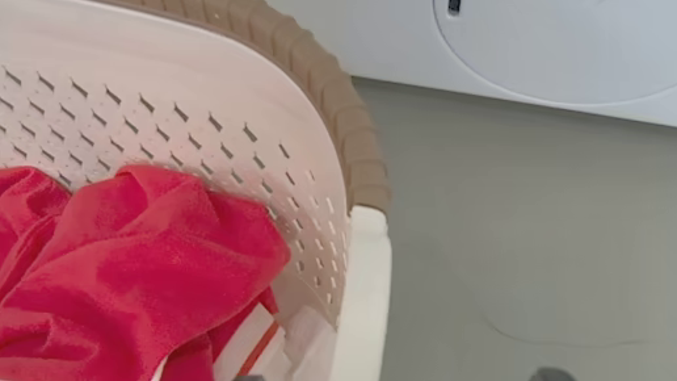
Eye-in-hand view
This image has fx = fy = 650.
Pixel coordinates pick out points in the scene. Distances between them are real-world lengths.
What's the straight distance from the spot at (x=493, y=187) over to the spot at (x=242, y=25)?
17.1 cm
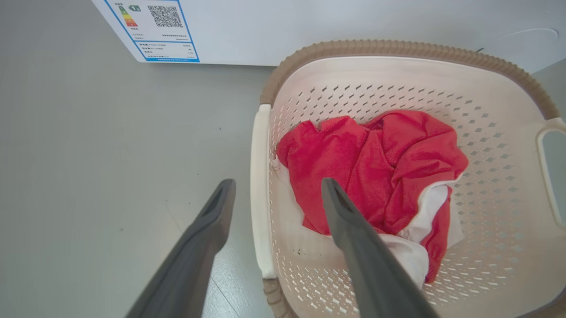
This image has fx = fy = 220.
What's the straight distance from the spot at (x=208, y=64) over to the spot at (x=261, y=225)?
27.0 cm
